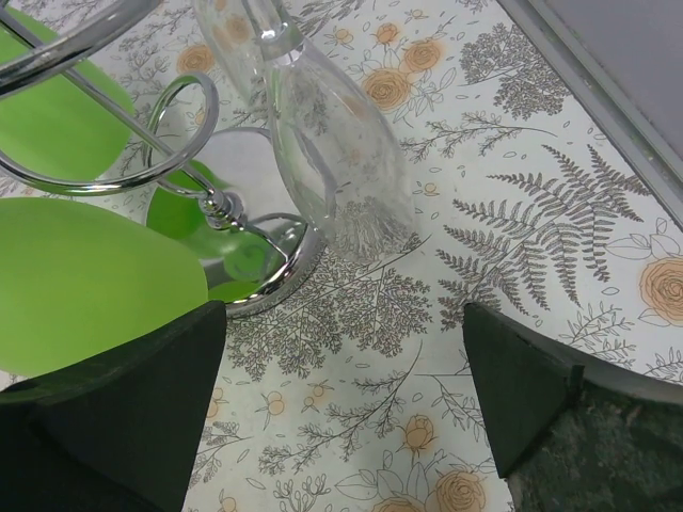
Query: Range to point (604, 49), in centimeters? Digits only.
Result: 30.9
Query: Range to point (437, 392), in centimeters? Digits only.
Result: 25.6
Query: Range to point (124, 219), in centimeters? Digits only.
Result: 18.8
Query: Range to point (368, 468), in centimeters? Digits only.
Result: 25.2
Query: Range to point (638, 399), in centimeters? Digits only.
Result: 6.4
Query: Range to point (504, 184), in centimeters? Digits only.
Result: 28.4
